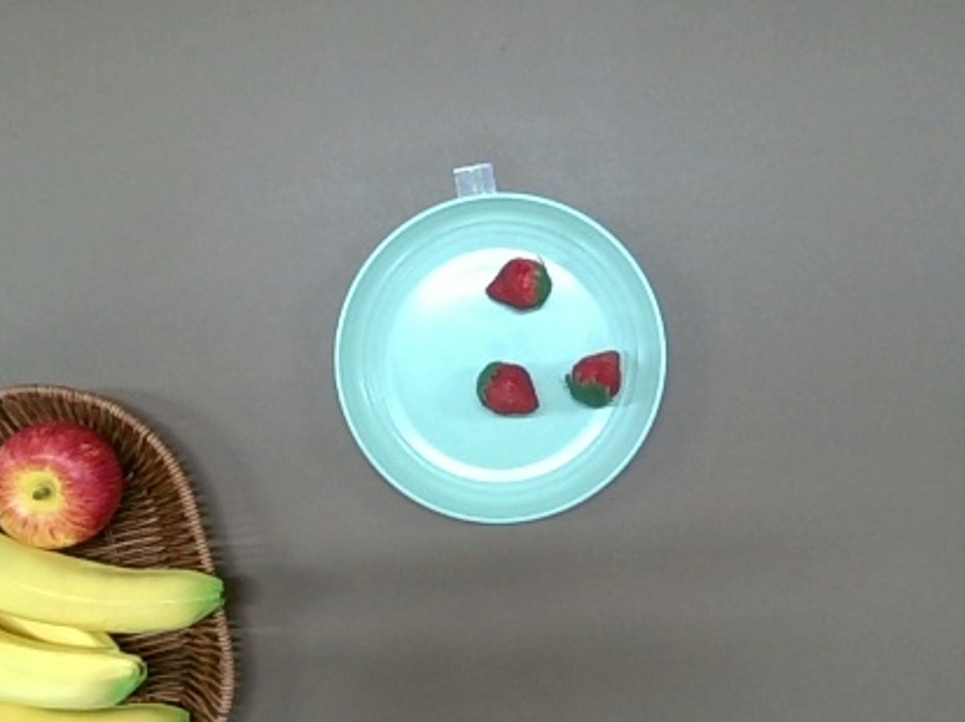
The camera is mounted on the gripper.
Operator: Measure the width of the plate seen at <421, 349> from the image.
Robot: 19.9 centimeters
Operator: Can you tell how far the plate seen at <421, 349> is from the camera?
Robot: 56.3 centimeters
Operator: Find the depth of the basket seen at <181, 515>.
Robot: 56.0 centimeters
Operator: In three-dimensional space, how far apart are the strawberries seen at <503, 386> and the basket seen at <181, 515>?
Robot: 21.4 centimeters
